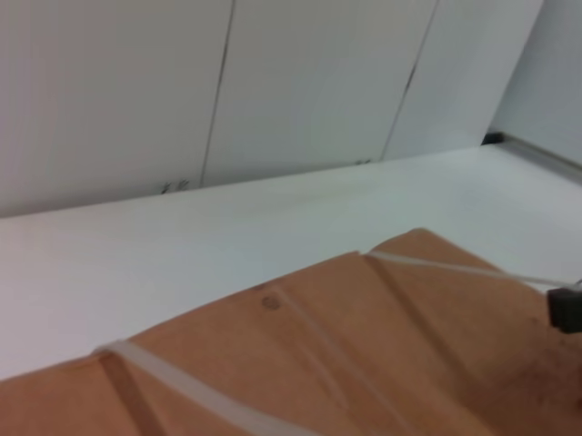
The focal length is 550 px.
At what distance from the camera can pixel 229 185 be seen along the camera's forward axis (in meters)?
0.885

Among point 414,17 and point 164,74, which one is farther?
point 414,17

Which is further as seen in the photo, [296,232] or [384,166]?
[384,166]

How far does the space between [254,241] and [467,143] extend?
2.627 feet

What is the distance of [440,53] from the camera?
1.072 m

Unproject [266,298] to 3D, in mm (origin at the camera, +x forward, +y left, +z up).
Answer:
(604, 20, -85)

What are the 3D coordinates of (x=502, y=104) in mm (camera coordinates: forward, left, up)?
(1387, -539, 290)

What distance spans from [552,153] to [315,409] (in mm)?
1140

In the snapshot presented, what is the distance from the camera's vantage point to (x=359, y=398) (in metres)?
0.499

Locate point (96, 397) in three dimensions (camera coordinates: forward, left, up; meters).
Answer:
(0.439, 0.147, -0.139)

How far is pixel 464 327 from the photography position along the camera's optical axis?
0.636 metres

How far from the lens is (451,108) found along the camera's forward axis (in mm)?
1207

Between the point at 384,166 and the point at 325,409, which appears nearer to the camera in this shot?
the point at 325,409

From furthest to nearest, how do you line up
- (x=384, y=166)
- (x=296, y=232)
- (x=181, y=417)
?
(x=384, y=166), (x=296, y=232), (x=181, y=417)

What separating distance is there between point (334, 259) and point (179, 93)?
30.5 cm

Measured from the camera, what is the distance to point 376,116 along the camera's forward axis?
3.437ft

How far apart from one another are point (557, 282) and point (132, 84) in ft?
2.047

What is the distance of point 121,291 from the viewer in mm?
594

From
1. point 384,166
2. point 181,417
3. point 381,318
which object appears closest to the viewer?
point 181,417

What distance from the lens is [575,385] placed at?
22.88 inches

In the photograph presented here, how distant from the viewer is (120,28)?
2.140 feet

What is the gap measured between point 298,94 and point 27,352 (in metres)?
0.566

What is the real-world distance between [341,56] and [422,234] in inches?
12.47
